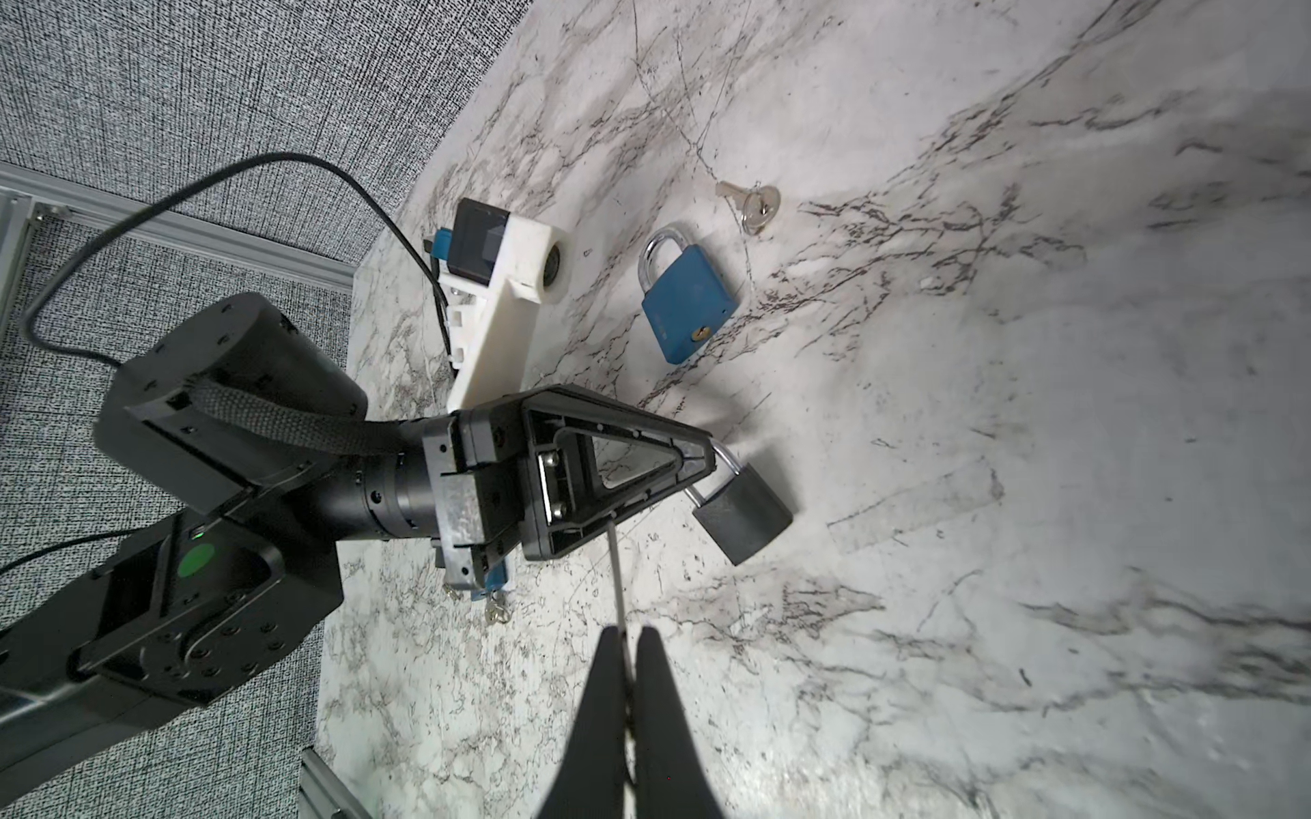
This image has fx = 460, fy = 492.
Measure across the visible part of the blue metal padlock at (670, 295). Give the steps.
Actual span ≈ 4.3 cm
Opposite edges: (644, 312), (712, 269)
Span in the image = sqrt((712 - 644)^2 + (312 - 269)^2) = 80 px
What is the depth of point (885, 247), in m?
0.178
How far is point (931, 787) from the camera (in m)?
0.147
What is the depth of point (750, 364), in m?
0.214
